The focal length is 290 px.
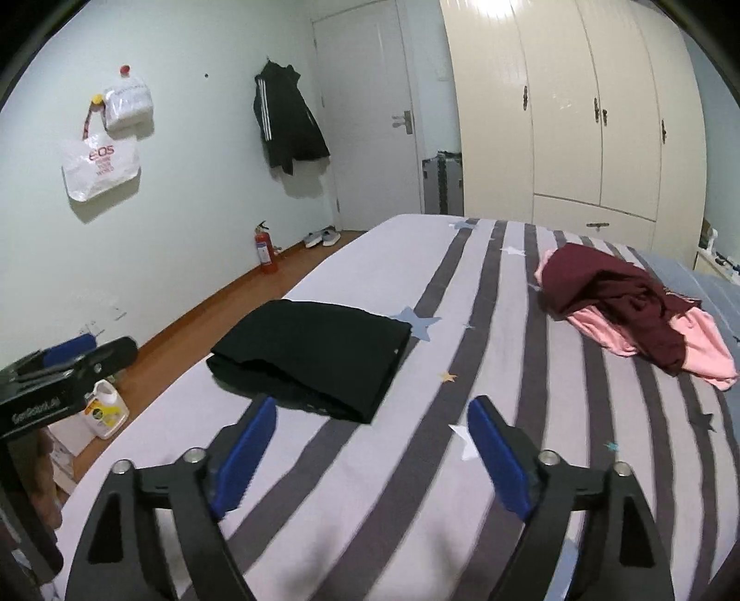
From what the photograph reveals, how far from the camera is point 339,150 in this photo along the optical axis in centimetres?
216.1

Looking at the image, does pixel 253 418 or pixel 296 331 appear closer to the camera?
pixel 253 418

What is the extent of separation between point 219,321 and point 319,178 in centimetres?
157.5

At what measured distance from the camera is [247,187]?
5.612ft

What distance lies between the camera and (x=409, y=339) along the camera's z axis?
0.427 m

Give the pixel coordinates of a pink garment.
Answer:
[703, 342]

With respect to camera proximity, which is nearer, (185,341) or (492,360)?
(492,360)

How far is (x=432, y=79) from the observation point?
4.861 feet

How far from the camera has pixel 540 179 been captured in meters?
1.164

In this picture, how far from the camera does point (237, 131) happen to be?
1.479 m

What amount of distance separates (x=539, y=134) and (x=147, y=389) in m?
2.326

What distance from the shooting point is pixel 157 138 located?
40.07 inches

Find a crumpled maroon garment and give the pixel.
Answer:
[615, 291]

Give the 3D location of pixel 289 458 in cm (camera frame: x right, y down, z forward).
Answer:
(-8.6, 14.9, 27.5)

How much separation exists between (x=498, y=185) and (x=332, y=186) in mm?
1588

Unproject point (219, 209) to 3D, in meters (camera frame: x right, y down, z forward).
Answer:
(-0.966, -0.724, 1.565)

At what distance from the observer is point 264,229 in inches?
75.30

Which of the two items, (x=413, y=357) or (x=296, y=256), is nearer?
(x=413, y=357)

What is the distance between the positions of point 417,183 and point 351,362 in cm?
206.8
